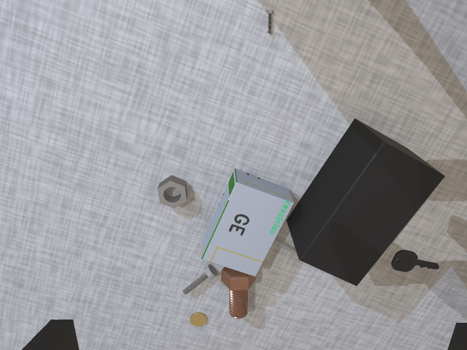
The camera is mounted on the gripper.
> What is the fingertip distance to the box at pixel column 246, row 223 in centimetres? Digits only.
27.5
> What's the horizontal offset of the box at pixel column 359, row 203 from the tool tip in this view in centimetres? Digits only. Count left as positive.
-9.5
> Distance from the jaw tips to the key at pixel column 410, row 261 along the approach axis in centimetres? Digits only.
28.3
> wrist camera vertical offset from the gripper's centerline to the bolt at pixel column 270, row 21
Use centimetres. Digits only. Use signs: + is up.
5.3
